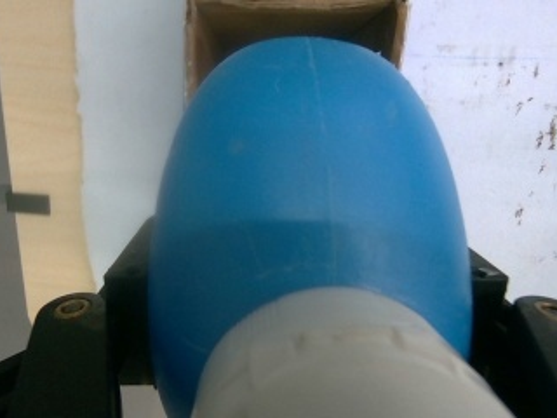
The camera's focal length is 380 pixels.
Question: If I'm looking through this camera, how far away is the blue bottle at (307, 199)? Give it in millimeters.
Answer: 66 millimeters

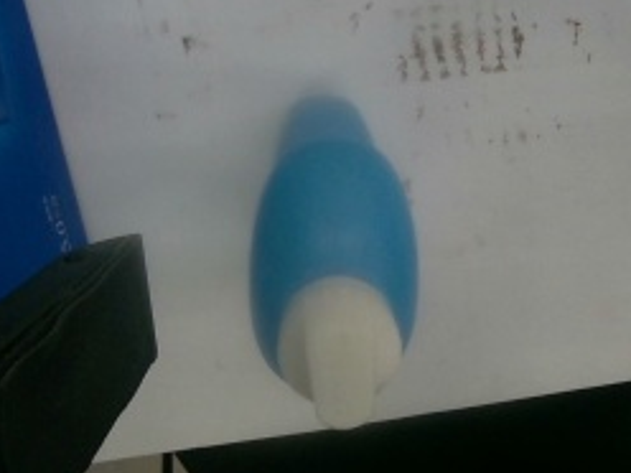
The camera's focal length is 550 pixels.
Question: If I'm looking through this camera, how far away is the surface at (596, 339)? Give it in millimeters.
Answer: 363 millimeters

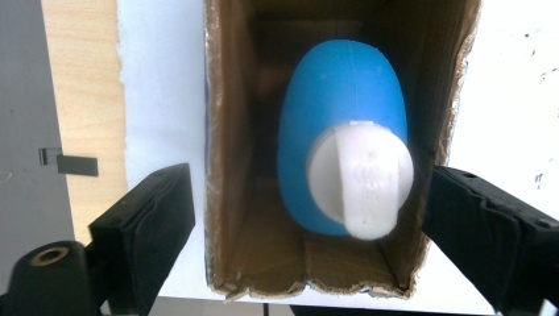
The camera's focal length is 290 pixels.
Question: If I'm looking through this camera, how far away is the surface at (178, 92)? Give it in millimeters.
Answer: 283 millimeters

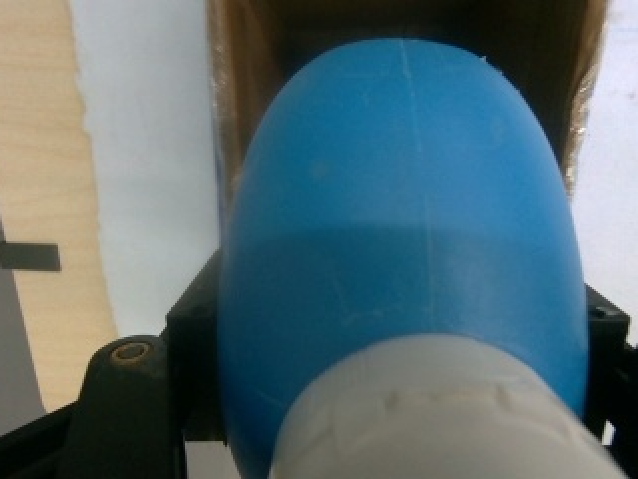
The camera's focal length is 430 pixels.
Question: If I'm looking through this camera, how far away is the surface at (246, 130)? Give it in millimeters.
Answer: 124 millimeters

